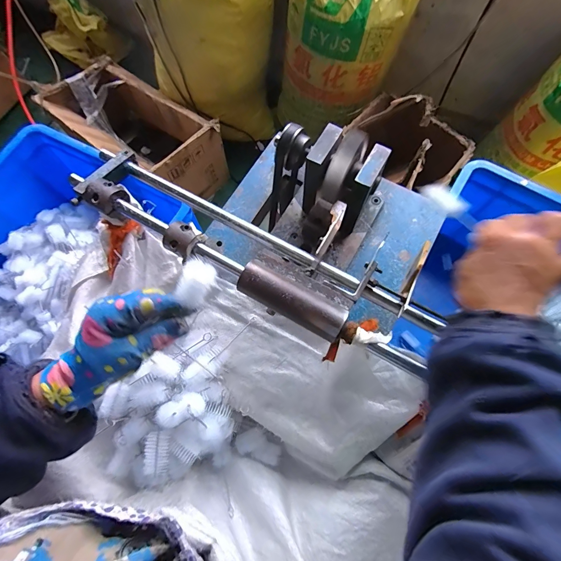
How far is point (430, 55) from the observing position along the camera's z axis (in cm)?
98.1

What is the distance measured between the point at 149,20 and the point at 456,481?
1.25 meters

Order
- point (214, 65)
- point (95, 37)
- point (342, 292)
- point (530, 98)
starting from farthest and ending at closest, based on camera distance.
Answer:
point (95, 37)
point (214, 65)
point (530, 98)
point (342, 292)

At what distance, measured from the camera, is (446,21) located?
92.6cm

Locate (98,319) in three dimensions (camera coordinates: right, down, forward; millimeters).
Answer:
(-148, 32, 263)

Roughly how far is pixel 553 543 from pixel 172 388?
1.107 ft

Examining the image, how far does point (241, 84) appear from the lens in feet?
3.48

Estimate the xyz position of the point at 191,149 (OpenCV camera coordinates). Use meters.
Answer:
(-0.267, -0.391, 0.965)

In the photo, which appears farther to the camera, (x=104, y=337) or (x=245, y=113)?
(x=245, y=113)

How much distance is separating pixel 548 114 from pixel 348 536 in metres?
1.03

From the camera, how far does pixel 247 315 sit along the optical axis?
44.8 cm

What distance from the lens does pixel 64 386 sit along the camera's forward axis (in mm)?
272

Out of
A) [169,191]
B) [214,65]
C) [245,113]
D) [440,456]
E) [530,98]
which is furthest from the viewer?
[245,113]

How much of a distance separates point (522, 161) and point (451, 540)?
104.2 centimetres

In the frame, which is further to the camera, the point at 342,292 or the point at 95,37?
the point at 95,37

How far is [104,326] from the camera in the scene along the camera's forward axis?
26.5 cm

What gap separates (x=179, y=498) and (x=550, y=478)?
1.134 ft

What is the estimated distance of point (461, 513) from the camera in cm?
21.2

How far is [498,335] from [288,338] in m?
0.26

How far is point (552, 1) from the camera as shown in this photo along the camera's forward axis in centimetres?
90.1

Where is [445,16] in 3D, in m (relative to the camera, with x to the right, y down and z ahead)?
(0.471, -0.754, 0.923)

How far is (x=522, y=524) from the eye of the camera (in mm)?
187

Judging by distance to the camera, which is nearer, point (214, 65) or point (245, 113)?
point (214, 65)
